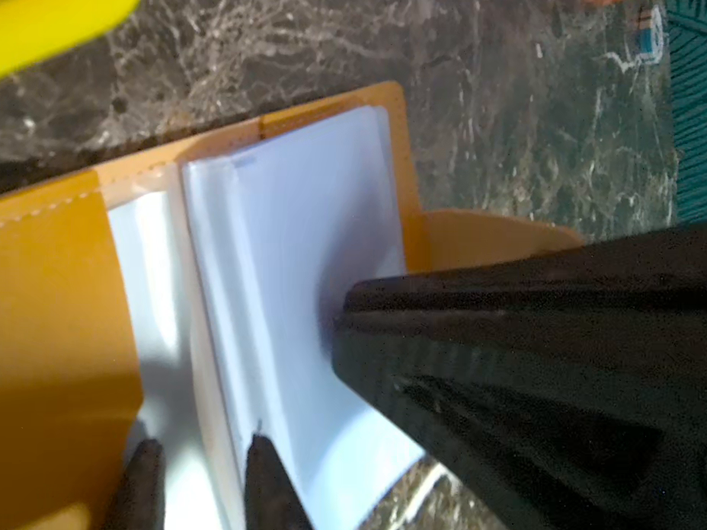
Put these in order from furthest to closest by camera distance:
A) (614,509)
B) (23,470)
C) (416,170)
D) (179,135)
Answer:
1. (416,170)
2. (614,509)
3. (179,135)
4. (23,470)

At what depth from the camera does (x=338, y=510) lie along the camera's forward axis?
14.3 centimetres

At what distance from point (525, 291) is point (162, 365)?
74mm

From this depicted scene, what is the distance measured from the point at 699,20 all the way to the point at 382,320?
1.948 feet

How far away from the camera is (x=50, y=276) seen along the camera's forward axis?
7.4 centimetres

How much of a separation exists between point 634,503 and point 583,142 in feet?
0.803

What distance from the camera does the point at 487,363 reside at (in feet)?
0.356

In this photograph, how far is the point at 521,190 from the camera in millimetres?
255

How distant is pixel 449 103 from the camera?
19.4 centimetres

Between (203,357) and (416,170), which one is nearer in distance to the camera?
(203,357)

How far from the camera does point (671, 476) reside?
111mm

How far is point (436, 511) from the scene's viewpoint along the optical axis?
0.669ft

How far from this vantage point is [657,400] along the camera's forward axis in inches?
3.84

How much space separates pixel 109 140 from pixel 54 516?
0.060m

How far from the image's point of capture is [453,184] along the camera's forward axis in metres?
0.200

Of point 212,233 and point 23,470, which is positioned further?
point 212,233

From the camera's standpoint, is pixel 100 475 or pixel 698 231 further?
pixel 698 231

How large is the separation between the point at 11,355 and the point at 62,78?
0.143 feet

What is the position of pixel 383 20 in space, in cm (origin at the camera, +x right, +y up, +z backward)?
(0.9, 6.9, -15.6)

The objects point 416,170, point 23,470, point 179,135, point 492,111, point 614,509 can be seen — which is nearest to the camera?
point 23,470

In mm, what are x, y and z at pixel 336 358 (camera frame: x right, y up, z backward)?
(-5, -19, -127)

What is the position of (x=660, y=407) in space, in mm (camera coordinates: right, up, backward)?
(43, -18, -98)

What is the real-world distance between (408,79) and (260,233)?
8.8 centimetres
